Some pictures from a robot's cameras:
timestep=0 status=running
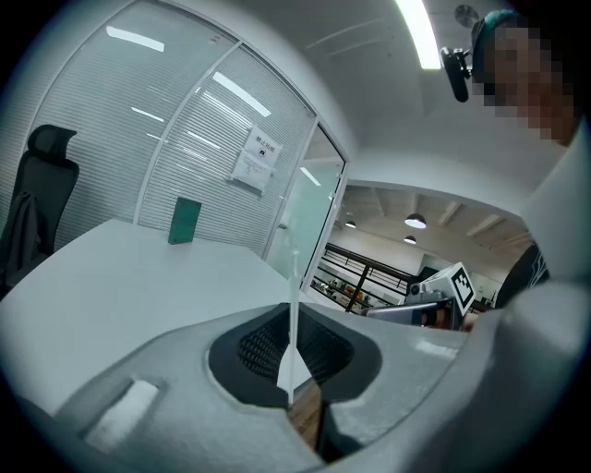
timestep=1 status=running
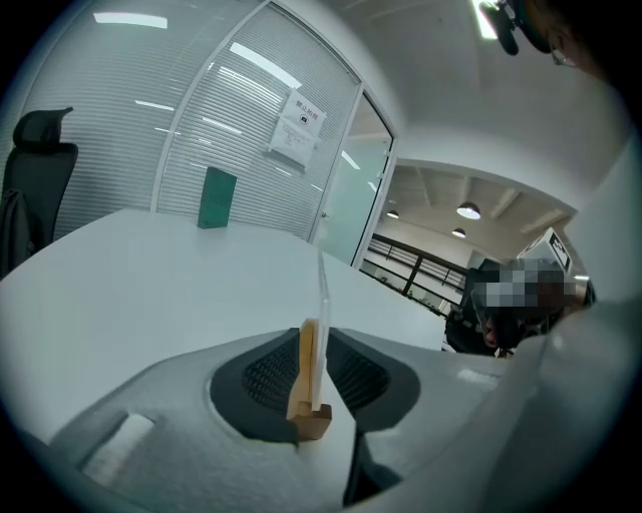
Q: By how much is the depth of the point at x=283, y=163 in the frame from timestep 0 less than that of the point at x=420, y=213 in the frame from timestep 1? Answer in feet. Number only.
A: 12.1
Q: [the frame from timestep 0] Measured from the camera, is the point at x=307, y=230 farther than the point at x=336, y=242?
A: no
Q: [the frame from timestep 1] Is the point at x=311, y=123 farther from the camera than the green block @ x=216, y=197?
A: yes
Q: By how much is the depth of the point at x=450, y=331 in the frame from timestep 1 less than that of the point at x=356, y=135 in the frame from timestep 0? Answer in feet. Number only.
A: 3.3
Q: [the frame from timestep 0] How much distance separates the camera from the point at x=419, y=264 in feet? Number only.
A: 14.5
